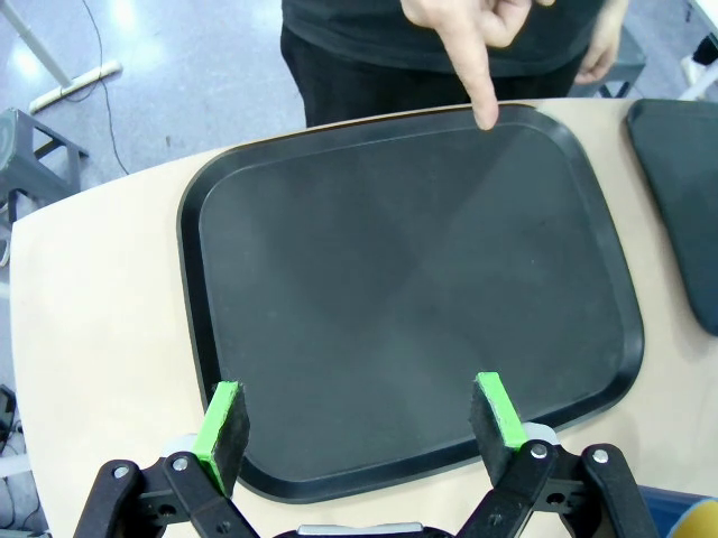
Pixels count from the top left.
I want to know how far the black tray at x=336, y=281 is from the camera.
28.9 centimetres
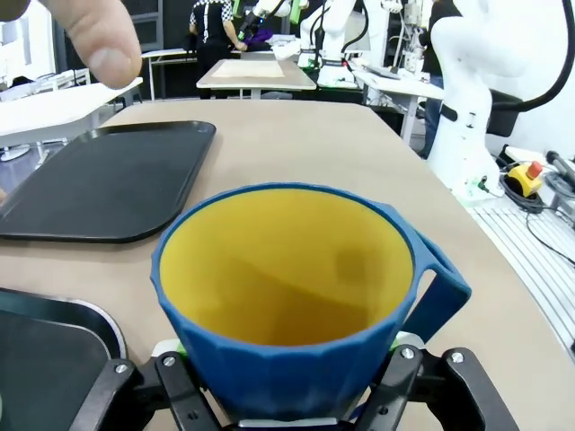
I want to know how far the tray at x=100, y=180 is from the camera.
37.2 centimetres
